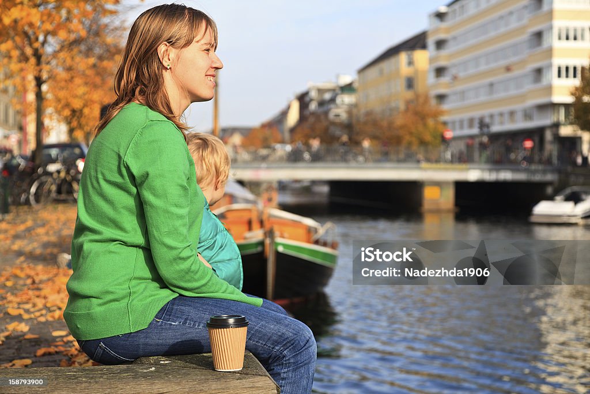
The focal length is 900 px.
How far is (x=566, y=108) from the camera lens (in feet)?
214

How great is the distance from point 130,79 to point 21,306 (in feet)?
17.2

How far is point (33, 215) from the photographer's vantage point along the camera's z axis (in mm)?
21016

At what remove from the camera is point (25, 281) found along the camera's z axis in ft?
31.4

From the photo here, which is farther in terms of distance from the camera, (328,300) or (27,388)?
(328,300)

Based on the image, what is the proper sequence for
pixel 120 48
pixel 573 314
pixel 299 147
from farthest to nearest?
1. pixel 299 147
2. pixel 120 48
3. pixel 573 314

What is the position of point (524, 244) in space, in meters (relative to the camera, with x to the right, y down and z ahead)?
(8.48, 1.75, 33.38)

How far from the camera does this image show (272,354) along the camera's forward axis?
2967 mm

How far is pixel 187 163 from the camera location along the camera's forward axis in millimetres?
2834

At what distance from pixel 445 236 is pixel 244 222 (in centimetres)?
1807

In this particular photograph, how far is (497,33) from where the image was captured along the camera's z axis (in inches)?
3046

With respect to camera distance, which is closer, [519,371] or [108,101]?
[519,371]

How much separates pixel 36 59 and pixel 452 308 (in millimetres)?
13939

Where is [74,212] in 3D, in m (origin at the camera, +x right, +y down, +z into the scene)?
(-5.33, 0.37, 21.73)

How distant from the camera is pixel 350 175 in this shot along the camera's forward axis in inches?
2163

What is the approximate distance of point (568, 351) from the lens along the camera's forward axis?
45.5ft

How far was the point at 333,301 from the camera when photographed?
19.3 m

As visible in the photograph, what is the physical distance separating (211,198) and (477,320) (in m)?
13.5

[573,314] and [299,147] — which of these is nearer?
[573,314]

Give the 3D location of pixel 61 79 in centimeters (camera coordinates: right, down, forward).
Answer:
(-848, -428, 3281)

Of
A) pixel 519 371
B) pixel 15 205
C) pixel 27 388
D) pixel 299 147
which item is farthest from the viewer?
pixel 299 147

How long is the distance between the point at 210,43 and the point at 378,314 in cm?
1478

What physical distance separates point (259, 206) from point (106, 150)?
2303 cm
